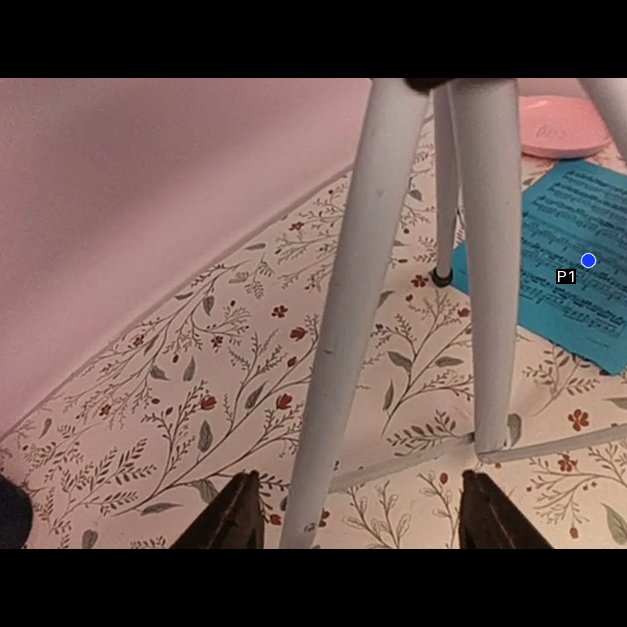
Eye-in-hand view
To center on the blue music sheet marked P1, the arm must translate right.
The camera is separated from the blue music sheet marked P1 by 38.0 centimetres.
